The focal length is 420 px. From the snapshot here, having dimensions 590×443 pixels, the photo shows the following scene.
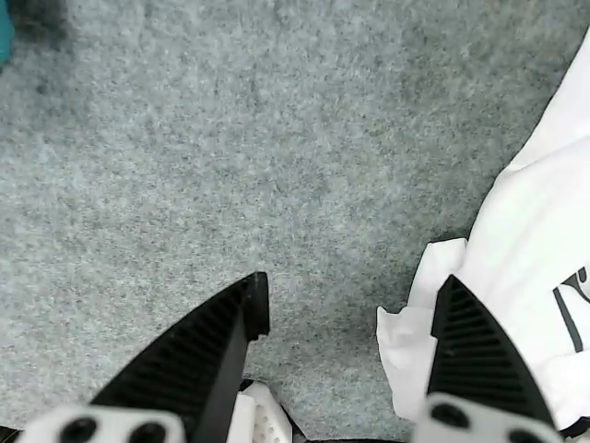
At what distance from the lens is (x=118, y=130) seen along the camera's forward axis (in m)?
0.19

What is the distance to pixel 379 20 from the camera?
16.9 centimetres

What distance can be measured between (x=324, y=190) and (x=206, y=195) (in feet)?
0.19

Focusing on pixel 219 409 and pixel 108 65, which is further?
pixel 108 65

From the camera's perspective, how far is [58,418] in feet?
0.24

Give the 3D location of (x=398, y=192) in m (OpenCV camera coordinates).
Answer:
(0.056, -0.012, 0.206)

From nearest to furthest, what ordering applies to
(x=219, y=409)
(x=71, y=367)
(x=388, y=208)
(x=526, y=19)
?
(x=219, y=409)
(x=526, y=19)
(x=388, y=208)
(x=71, y=367)

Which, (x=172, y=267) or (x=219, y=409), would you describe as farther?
(x=172, y=267)

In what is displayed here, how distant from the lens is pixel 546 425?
7.2 cm

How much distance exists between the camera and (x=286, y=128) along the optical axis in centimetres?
19.1

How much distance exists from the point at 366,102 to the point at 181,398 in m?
0.14

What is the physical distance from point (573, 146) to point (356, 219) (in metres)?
0.10

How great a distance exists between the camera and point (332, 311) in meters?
0.24

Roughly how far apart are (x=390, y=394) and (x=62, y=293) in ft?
0.69

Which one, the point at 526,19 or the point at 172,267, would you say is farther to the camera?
the point at 172,267

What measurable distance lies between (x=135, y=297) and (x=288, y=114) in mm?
135

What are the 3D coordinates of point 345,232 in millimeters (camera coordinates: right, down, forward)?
(32, 8, 216)

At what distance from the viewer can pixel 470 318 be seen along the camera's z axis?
0.340 feet

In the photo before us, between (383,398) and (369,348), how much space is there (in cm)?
4.7

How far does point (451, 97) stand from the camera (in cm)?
18.4

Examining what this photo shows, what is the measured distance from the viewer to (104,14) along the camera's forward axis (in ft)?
0.56

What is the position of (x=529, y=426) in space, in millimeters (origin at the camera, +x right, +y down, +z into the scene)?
(41, 35, 70)

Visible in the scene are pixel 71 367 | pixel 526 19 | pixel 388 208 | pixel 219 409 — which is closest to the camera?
pixel 219 409
